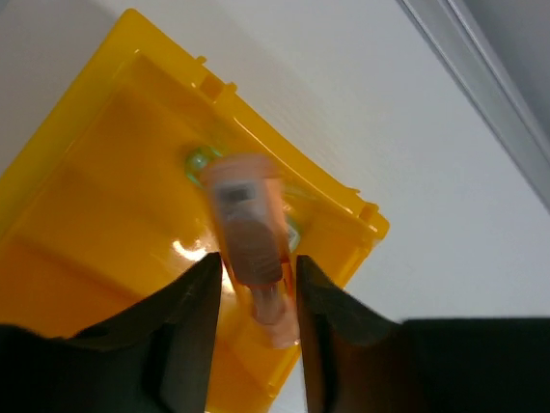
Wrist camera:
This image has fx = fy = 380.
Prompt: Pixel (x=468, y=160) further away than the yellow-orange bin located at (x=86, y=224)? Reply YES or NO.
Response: YES

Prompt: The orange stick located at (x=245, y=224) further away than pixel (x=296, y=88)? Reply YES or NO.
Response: NO

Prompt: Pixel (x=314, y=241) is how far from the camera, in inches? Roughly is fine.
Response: 9 inches

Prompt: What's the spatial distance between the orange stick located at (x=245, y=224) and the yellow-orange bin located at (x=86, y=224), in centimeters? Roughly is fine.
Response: 11 centimeters

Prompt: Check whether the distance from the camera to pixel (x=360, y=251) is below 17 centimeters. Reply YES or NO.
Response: NO

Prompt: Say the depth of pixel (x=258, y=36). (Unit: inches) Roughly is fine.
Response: 9 inches

